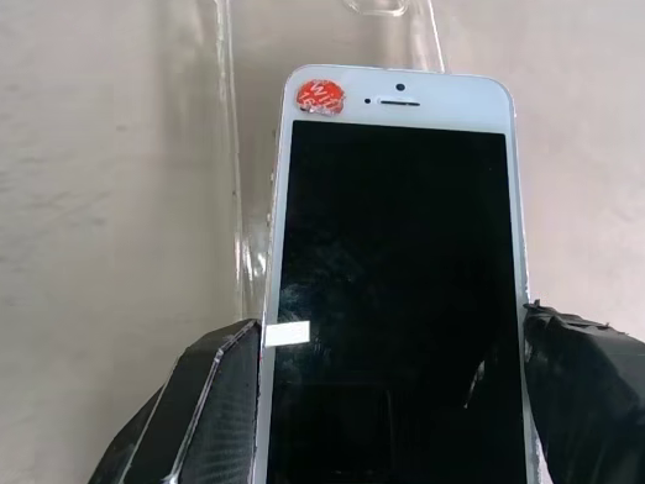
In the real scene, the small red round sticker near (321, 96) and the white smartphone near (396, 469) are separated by 8 centimeters, point to point.
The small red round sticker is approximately 1 centimeter in width.
